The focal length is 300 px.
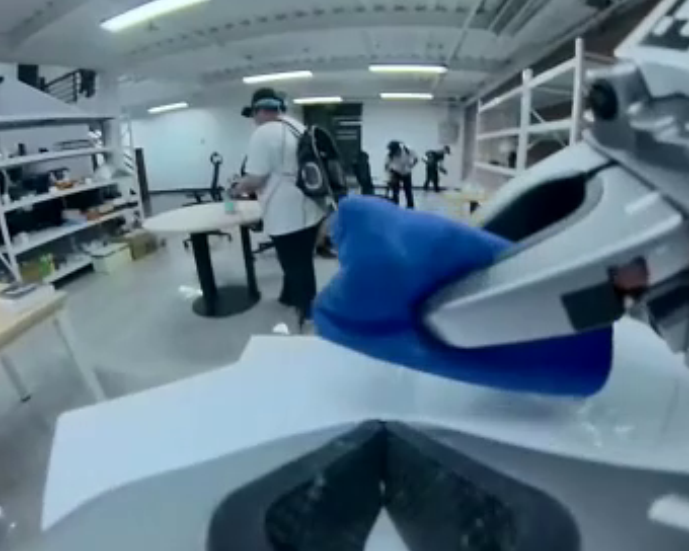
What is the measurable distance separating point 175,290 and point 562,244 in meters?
3.11

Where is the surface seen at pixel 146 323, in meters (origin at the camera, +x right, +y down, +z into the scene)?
(-1.561, 0.378, 2.179)

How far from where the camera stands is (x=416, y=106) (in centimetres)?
485.2

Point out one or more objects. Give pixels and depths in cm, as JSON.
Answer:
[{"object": "cloth", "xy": [386, 290], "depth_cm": 11.8}]

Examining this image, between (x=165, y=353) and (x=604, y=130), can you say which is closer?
(x=604, y=130)

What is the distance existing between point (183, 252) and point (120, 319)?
166.3 centimetres

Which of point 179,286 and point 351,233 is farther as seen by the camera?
point 179,286

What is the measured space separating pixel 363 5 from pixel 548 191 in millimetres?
3954

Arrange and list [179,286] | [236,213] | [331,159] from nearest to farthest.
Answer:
[331,159], [236,213], [179,286]

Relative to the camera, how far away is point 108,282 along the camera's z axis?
2873 mm

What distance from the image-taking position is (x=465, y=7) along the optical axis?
254.6 centimetres

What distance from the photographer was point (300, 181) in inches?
61.88

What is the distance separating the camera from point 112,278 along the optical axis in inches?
117.13

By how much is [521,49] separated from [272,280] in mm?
4626

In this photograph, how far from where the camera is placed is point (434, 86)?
4.56m

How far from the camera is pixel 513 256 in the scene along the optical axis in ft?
0.33

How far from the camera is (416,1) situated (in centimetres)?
253.3

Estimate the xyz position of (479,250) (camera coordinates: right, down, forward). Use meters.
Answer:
(0.052, -0.010, 0.110)
